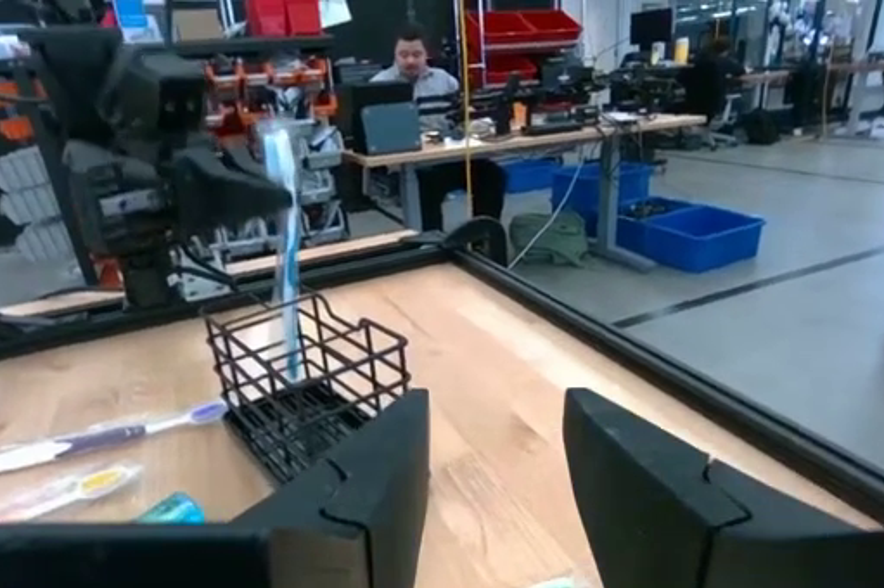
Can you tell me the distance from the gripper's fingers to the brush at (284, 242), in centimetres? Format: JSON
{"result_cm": 30}

